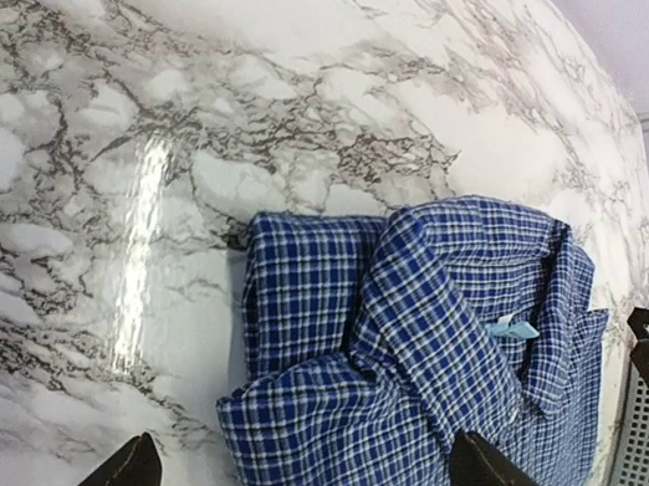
Is the separation between the dark blue checked shirt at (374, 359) and the tool tip below 140 mm? True or false? -> True
